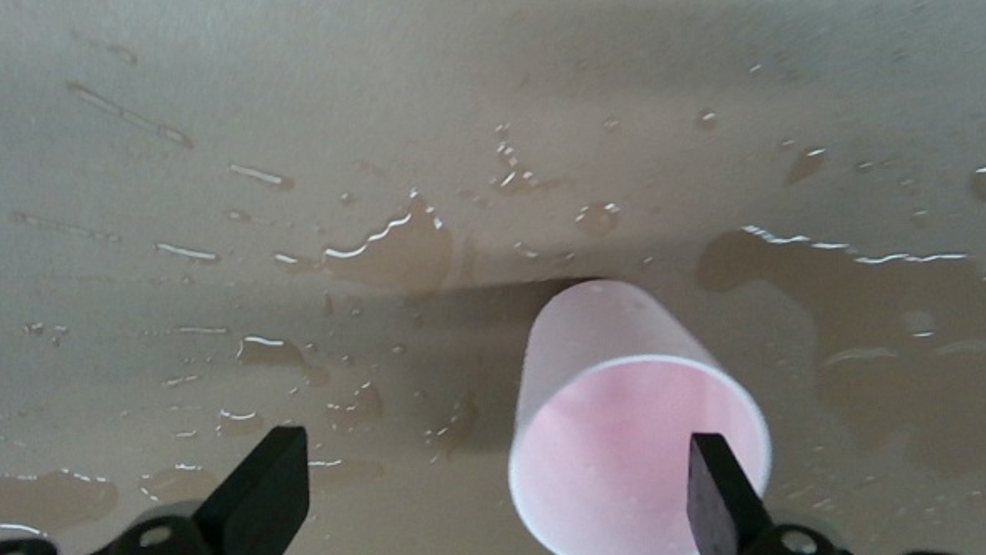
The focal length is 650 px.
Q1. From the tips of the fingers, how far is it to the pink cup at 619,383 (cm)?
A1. 11.4

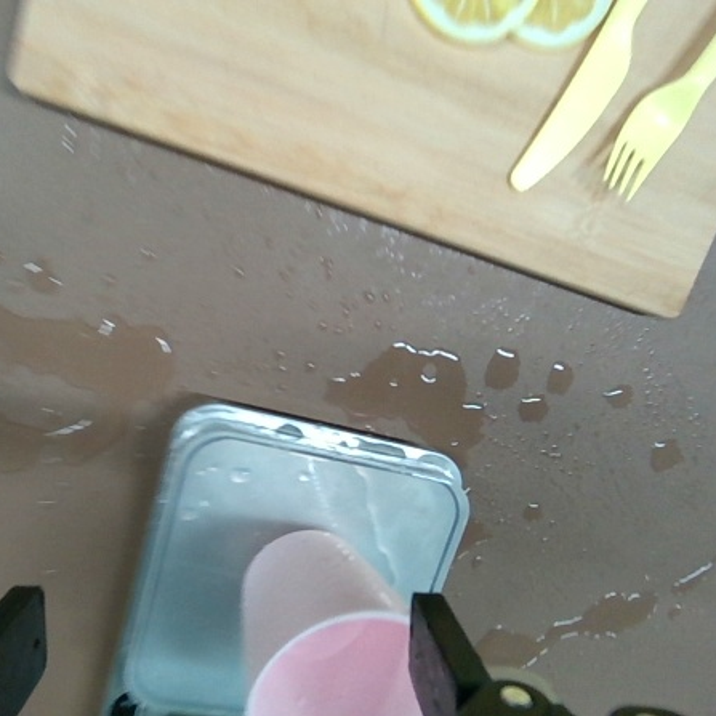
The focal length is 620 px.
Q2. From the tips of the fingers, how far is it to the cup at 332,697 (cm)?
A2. 7.0

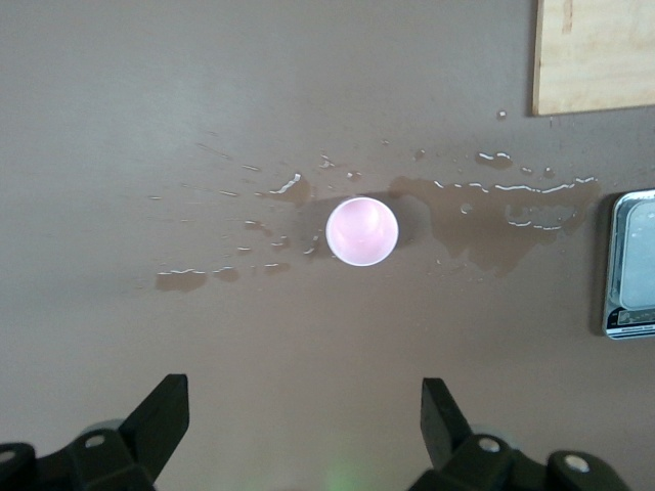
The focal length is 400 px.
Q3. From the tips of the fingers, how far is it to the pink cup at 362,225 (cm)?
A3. 33.7

